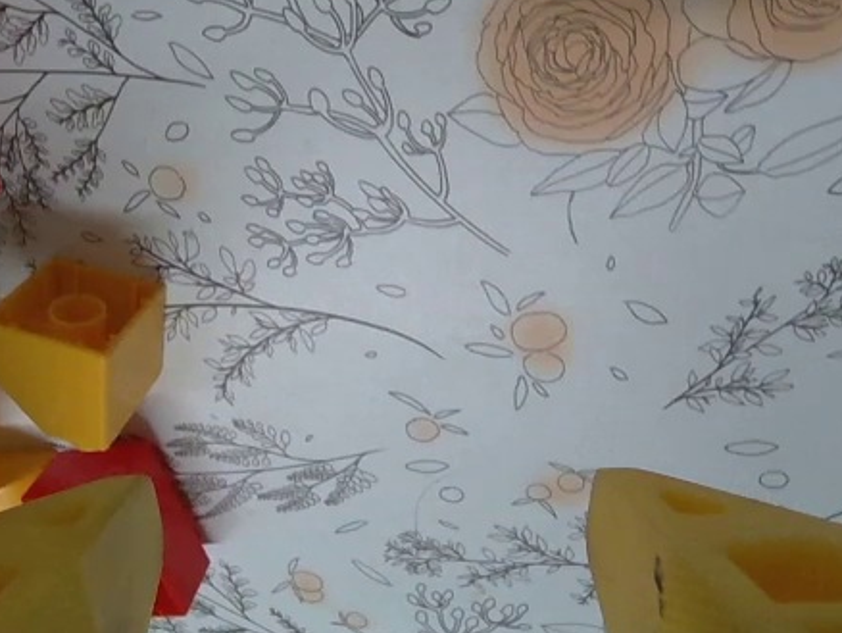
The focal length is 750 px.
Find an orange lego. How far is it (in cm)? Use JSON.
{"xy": [72, 345], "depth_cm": 16.5}
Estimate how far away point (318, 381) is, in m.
0.20
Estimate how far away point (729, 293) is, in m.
0.16
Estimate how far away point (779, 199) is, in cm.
15.2
